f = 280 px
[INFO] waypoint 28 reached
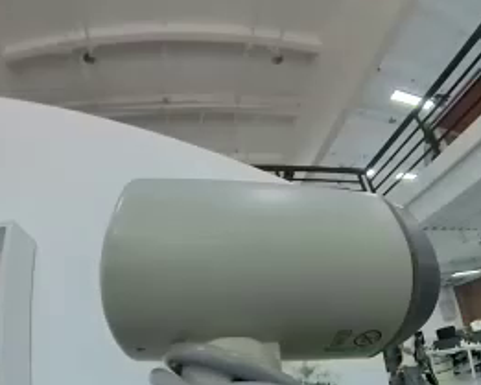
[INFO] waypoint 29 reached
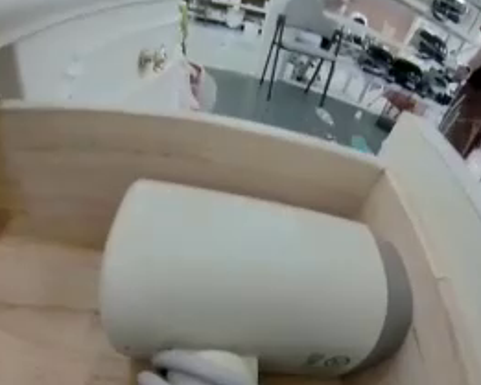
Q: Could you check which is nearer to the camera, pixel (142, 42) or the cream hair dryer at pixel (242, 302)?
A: The cream hair dryer at pixel (242, 302).
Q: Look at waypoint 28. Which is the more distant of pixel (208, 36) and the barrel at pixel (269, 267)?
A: Pixel (208, 36) sits farther back.
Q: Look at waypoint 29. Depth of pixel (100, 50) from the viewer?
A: I'd say 0.24 m.
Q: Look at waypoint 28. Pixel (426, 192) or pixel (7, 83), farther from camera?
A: That would be pixel (7, 83).
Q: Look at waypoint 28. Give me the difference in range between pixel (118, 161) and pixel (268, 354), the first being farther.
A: About 1.59 m further away.
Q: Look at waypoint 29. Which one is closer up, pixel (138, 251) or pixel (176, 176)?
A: Pixel (138, 251) is closer.
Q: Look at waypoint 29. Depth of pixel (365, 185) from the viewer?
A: Somewhere near 0.15 m.
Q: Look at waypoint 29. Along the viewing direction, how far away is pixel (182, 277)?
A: Maybe 0.09 m.
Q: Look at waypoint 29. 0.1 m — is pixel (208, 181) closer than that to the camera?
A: nope
